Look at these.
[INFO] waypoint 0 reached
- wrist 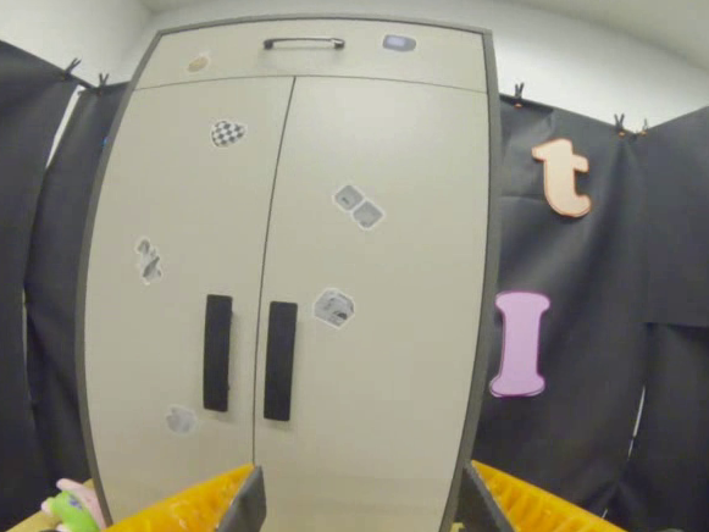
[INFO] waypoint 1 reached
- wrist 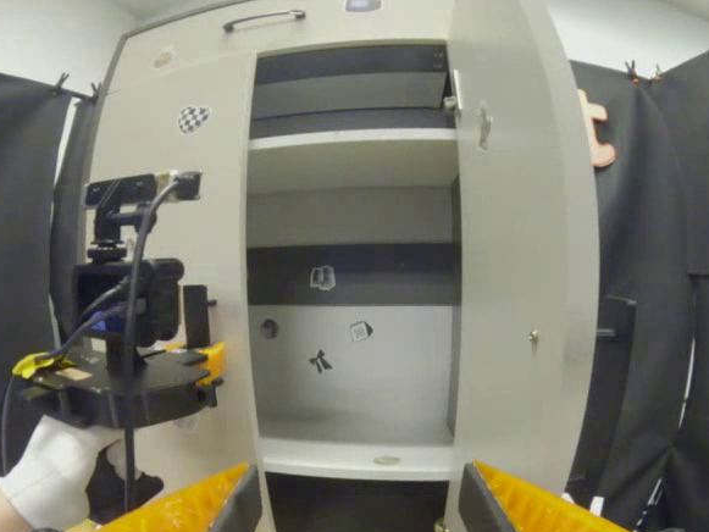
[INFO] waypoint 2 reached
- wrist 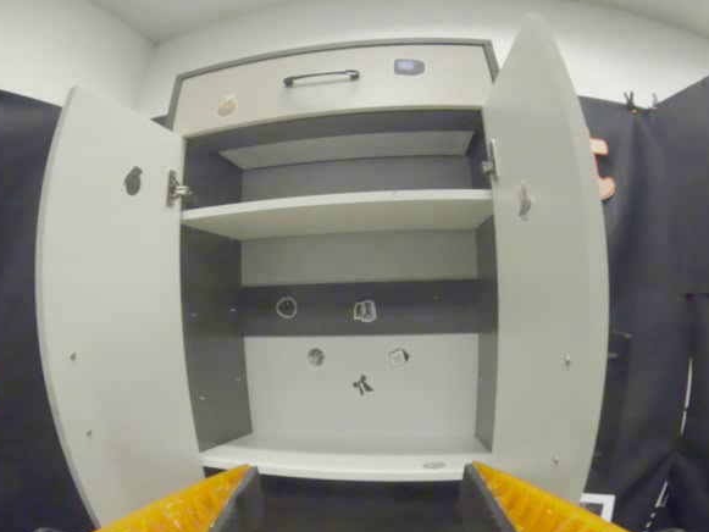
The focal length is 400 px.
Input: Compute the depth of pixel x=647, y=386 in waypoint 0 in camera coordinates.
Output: about 877 mm
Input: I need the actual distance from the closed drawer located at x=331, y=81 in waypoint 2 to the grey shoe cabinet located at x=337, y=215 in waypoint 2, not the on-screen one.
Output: about 251 mm
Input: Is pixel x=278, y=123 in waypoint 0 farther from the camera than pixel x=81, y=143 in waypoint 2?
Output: yes
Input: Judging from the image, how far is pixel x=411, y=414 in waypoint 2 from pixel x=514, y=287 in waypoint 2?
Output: about 510 mm
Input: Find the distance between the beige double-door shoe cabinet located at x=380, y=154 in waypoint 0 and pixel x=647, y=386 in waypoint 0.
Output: about 1083 mm
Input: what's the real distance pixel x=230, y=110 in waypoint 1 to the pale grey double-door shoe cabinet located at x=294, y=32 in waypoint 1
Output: about 157 mm
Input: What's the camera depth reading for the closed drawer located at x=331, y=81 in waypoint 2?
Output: about 559 mm
